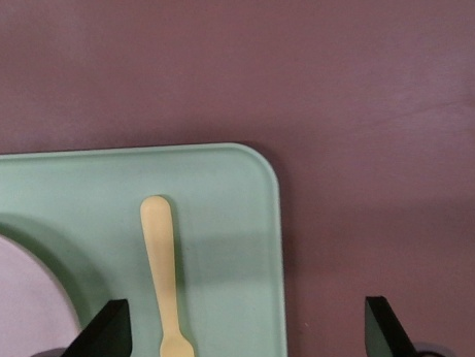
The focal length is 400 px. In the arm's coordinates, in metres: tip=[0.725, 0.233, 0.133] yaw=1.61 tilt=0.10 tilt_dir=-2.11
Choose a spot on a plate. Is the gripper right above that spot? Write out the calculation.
Plate: pixel (7, 311)
Spot straight below the gripper: (272, 233)
Gap right in the image ≈ -0.206 m
Gap up in the image ≈ -0.062 m
Image right, in the arm's axes = (cos(yaw), sin(yaw)) = (cos(1.61), sin(1.61)) = (-0.039, 0.999)
Image up, in the arm's axes = (-sin(yaw), cos(yaw)) = (-0.999, -0.039)
Move = gap right · image right + gap up · image up = -0.206 · (-0.039, 0.999) + (-0.062) · (-0.999, -0.039) = (0.070, -0.203) m
Target = tip + move = (0.725, 0.233) + (0.070, -0.203) = (0.795, 0.030) m
Length of the move = √(0.070² + (-0.203)²) = 0.215 m
Lined up (within 0.02 m)? 0.215 ≥ 0.02, so no
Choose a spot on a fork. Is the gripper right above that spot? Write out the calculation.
Fork: pixel (176, 352)
Spot straight below the gripper: (272, 233)
Gap right in the image ≈ -0.075 m
Gap up in the image ≈ -0.093 m
Image right, in the arm's axes = (cos(yaw), sin(yaw)) = (cos(1.61), sin(1.61)) = (-0.039, 0.999)
Image up, in the arm's axes = (-sin(yaw), cos(yaw)) = (-0.999, -0.039)
Move = gap right · image right + gap up · image up = -0.075 · (-0.039, 0.999) + (-0.093) · (-0.999, -0.039) = (0.096, -0.071) m
Target = tip + move = (0.725, 0.233) + (0.096, -0.071) = (0.821, 0.162) m
Length of the move = √(0.096² + (-0.071)²) = 0.119 m
Lined up (within 0.02 m)? 0.119 ≥ 0.02, so no
